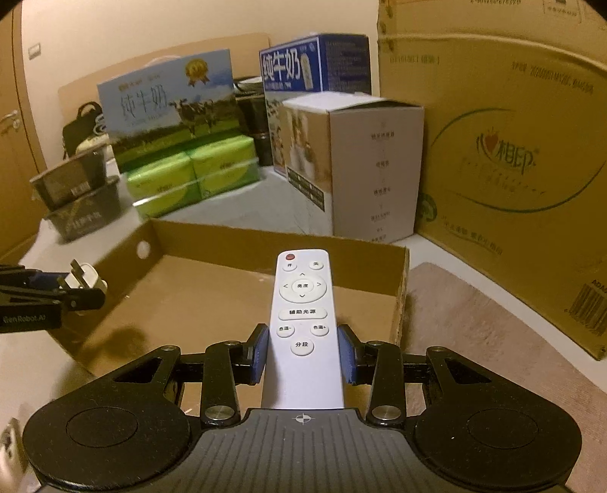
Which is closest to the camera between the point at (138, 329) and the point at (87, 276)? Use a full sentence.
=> Measured from the camera, the closer of the point at (138, 329) and the point at (87, 276) is the point at (87, 276).
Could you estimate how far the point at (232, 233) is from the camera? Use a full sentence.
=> The camera's distance to the point at (232, 233) comes out to 31.6cm.
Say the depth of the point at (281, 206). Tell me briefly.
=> The camera depth at the point at (281, 206) is 48.5cm.
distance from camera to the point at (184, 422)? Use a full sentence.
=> The camera's distance to the point at (184, 422) comes out to 4.9cm.
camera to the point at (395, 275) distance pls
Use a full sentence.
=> The estimated depth of the point at (395, 275) from the camera is 27.2cm.
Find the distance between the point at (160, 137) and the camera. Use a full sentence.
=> Judging by eye, the point at (160, 137) is 48.6cm from the camera.
